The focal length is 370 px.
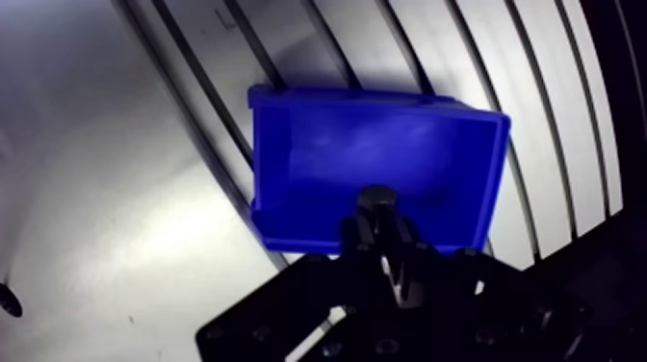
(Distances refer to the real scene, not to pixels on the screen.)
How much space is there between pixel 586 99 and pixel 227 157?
338 mm

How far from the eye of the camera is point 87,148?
0.938 feet

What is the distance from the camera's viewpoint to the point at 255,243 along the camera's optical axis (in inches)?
12.37

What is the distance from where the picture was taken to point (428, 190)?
0.300 meters

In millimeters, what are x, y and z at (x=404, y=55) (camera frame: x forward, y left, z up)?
(270, -74, 101)

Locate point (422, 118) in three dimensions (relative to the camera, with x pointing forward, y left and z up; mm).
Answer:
(278, -88, 52)

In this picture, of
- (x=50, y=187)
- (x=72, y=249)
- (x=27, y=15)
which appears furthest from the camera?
(x=72, y=249)

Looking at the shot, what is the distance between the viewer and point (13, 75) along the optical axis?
0.260 m

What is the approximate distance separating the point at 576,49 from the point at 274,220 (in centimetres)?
30.7

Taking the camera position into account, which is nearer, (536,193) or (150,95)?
(150,95)

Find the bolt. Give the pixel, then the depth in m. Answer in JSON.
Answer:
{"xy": [377, 200], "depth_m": 0.170}

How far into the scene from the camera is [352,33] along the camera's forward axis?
25.9 cm

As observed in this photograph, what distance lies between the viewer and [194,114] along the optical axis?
0.937ft

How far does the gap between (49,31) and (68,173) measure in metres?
0.135

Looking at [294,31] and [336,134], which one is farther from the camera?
[336,134]

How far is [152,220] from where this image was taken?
310 mm

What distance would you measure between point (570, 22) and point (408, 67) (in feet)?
0.532

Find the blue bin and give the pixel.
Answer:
[337,94]

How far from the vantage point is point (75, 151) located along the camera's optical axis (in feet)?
0.942
